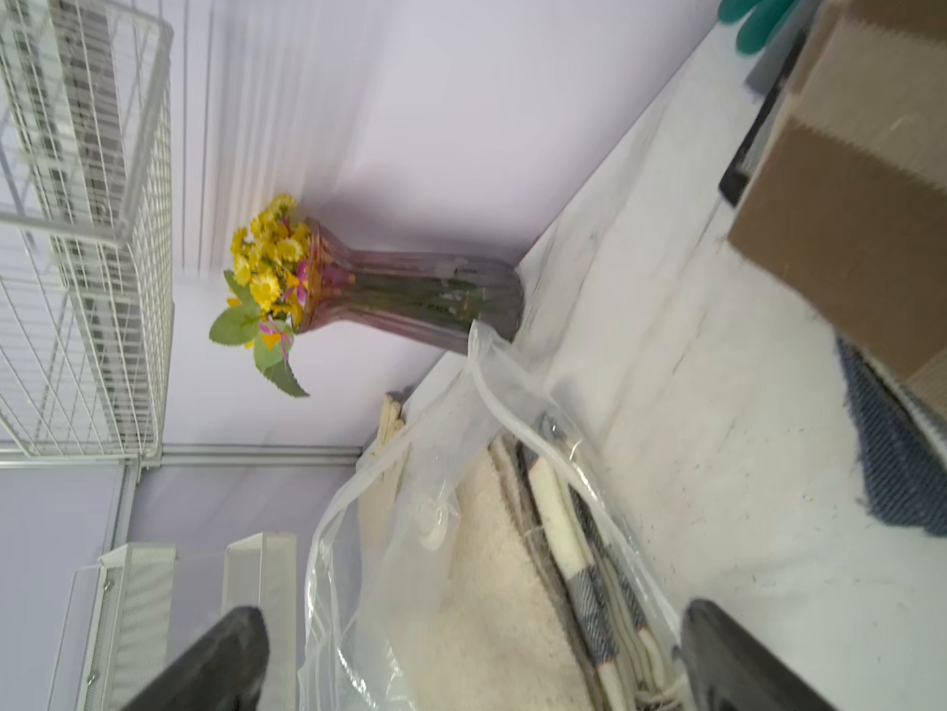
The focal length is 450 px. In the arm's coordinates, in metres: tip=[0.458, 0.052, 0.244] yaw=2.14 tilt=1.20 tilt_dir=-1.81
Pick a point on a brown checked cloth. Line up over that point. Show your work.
Brown checked cloth: pixel (931, 208)
Spot straight below the gripper: (911, 569)
Error right in the picture ≈ 0.053 m
Error up in the picture ≈ 0.114 m
Picture right, in the arm's axes = (cos(yaw), sin(yaw)) = (cos(2.14), sin(2.14)) = (-0.539, 0.842)
Picture up, in the arm's axes = (-sin(yaw), cos(yaw)) = (-0.842, -0.539)
Move = error right × picture right + error up × picture up = 0.053 × (-0.539, 0.842) + 0.114 × (-0.842, -0.539) = (-0.125, -0.017) m
Target = tip + move = (0.458, 0.052) + (-0.125, -0.017) = (0.333, 0.035) m
Length of the move = √((-0.125)² + (-0.017)²) = 0.126 m
Lined up before the move (within 0.02 m)? 0.126 ≥ 0.02, so no
